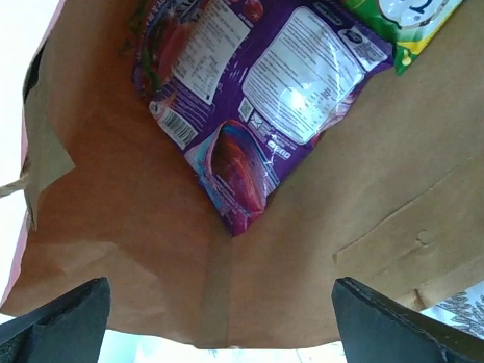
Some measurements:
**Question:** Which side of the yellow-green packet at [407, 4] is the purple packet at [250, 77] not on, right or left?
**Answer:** right

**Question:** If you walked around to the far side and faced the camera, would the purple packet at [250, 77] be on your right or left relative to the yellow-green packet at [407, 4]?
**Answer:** right

